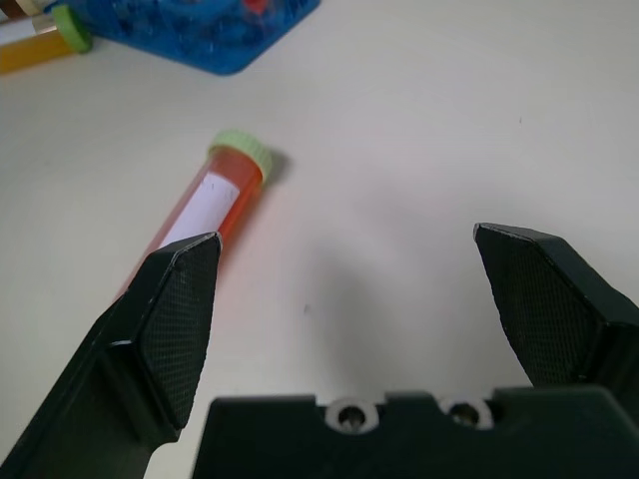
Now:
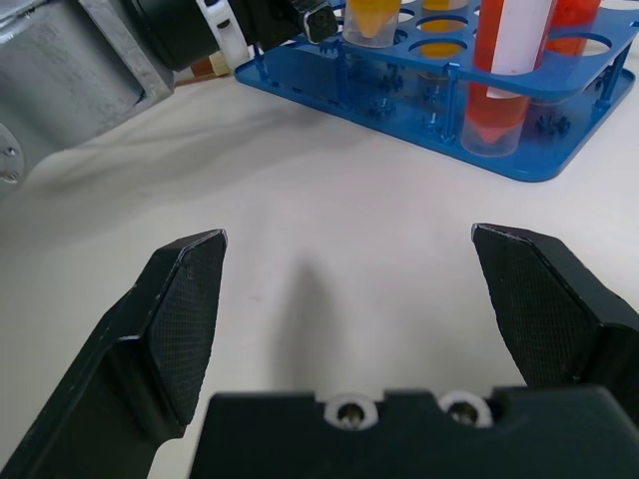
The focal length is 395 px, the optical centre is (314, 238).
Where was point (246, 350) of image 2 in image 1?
[34, 197]
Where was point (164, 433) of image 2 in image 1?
on the gripper
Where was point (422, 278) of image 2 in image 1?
[140, 148]
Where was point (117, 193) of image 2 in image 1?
out of view
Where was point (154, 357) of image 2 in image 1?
on the gripper
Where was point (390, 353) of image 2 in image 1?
[112, 185]
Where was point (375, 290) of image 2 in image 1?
[113, 157]
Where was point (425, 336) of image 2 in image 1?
[131, 174]
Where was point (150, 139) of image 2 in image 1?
out of view
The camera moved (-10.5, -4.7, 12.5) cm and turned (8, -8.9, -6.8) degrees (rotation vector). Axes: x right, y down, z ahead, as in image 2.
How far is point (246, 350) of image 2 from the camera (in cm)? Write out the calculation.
In image 1: (34, 197)
Lens distortion: small
With the camera's turn undone = (34, 197) rotated by (-8, 8.9, 6.8) degrees = (123, 227)
Disparity in x = 123 - 246 = -123 px
Pixels from centre = 123 - 314 = -191 px
Depth = (focal length · move right - pixels from centre · move ahead) / disparity = (395 · (-10.5) - (-191) · 12.5) / (-123) = (-4147.5 - (-2387.5)) / (-123) = -1760 / (-123) = 14.3 cm
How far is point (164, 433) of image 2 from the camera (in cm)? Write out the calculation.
In image 1: it moves with the camera, so can't triangulate
Depth ≈ 6.8 cm
